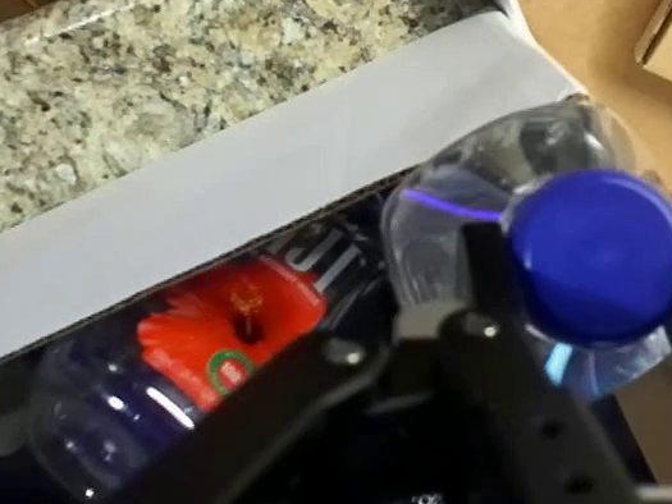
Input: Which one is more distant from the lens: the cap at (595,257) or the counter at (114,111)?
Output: The counter.
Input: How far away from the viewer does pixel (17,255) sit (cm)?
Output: 44.9 centimeters.
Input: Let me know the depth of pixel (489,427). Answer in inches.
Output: 3.9 inches.
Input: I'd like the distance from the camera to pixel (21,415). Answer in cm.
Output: 39.3 centimeters.
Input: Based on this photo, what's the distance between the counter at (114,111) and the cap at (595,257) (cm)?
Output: 41.6 centimeters.
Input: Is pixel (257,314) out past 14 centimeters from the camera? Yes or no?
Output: Yes.
